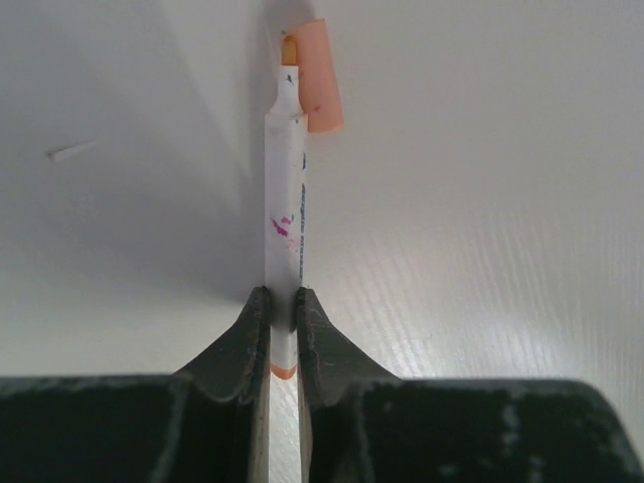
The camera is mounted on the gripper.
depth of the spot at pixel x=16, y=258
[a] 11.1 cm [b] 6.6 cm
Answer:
a
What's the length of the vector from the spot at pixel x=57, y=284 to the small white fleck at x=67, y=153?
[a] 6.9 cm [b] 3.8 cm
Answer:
b
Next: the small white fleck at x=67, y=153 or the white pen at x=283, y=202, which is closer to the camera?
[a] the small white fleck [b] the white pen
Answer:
a
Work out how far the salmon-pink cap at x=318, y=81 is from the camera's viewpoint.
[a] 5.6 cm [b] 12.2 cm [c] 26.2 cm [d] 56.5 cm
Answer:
b
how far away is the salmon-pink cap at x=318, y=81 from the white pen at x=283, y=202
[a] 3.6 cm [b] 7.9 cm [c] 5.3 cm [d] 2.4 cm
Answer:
a
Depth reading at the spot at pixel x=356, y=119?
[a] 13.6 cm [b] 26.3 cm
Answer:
a
